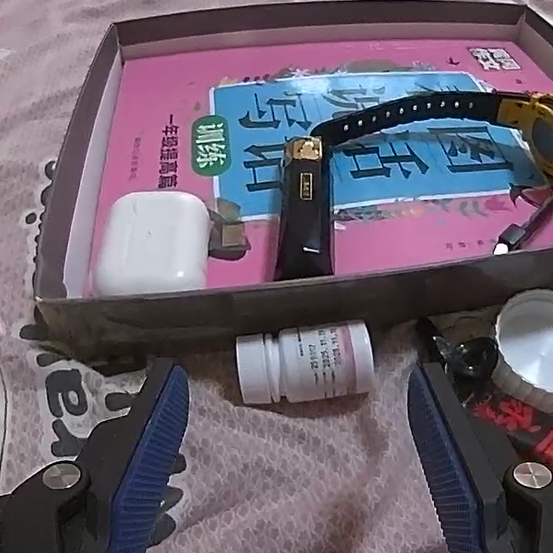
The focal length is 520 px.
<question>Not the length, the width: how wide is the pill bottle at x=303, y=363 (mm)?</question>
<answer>Just about 25 millimetres.</answer>
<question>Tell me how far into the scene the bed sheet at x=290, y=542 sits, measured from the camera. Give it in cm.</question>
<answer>The depth is 14.2 centimetres.</answer>
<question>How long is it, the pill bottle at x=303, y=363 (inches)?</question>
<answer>Estimated 1.8 inches.</answer>
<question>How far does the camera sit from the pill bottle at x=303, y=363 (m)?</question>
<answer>It's 0.172 metres away.</answer>
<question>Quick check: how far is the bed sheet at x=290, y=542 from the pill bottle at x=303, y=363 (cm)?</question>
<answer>Around 6.0 centimetres, point to point.</answer>
